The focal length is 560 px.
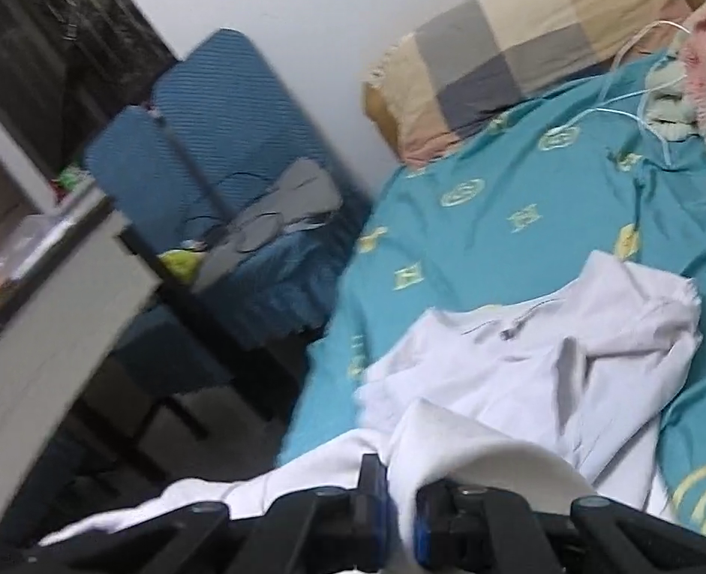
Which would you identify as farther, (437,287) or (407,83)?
(407,83)

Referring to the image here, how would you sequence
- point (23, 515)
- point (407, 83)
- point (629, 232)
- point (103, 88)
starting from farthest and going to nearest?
point (103, 88) > point (23, 515) > point (407, 83) > point (629, 232)

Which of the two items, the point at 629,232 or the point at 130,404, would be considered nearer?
the point at 629,232

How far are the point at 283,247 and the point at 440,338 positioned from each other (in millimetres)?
724

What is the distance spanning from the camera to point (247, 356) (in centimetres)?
115.5

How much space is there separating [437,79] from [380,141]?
39.4 cm

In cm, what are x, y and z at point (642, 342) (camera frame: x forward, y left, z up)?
(39.5, -22.6, -4.1)

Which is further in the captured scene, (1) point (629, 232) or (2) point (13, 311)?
(2) point (13, 311)

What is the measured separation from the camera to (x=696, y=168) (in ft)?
2.005

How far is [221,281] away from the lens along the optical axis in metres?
1.319

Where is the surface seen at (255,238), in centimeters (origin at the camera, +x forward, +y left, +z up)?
(134.8, 23.8, 12.1)

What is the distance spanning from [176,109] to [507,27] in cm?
97.3

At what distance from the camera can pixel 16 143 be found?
6.394 feet

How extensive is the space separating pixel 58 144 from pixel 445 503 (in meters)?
2.205

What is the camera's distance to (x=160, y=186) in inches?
63.31

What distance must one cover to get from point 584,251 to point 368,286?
36.2 cm

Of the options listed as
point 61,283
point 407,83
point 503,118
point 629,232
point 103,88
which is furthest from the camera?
point 103,88

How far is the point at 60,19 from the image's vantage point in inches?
62.85

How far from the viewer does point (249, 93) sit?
1.477m

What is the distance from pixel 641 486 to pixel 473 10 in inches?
41.32

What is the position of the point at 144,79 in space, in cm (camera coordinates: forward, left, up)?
(166.6, 69.1, 68.9)

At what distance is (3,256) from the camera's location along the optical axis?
1.067 meters

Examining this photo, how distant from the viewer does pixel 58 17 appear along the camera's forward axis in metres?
1.598
